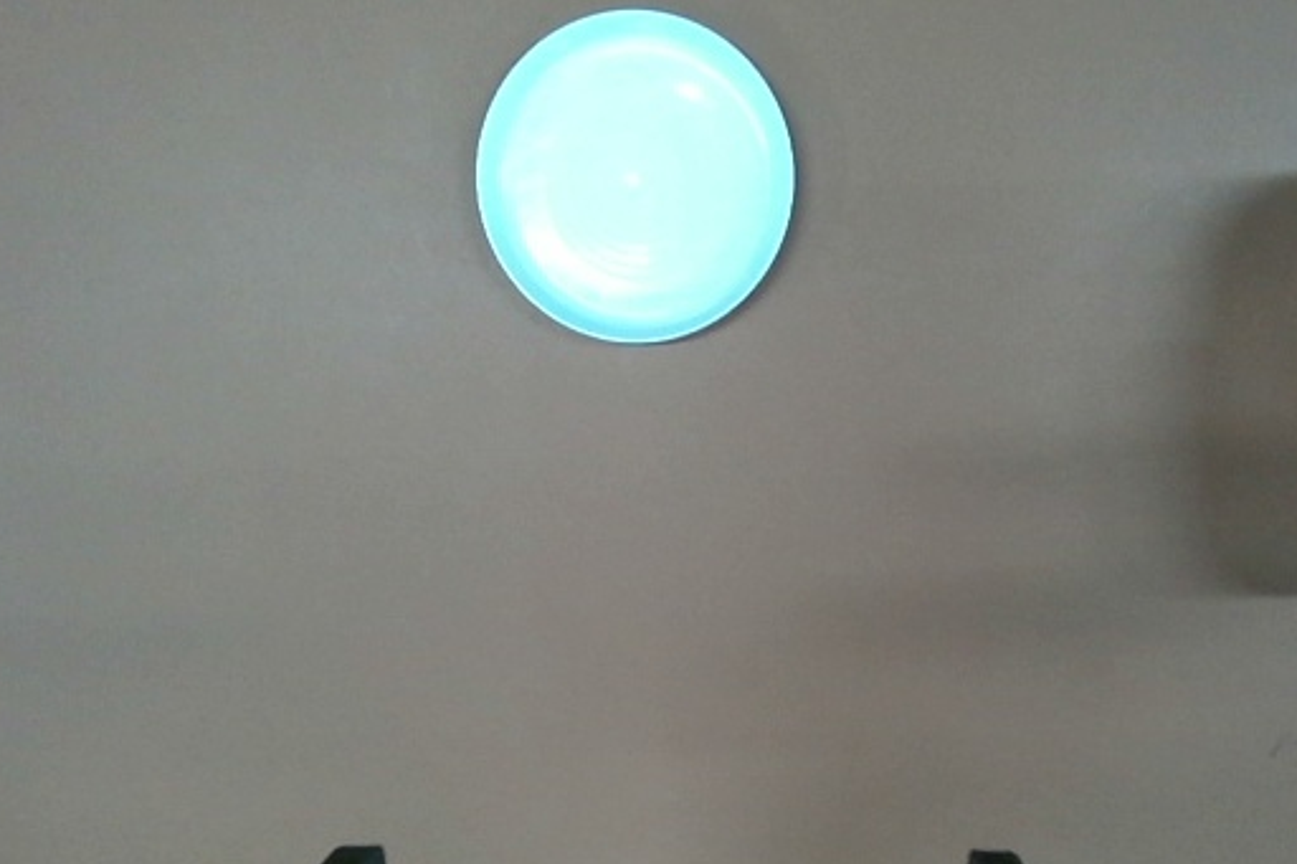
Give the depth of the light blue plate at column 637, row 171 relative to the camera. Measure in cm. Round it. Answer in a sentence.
It's 58 centimetres away.

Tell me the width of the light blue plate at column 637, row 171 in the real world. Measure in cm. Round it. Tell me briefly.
Just about 19 centimetres.

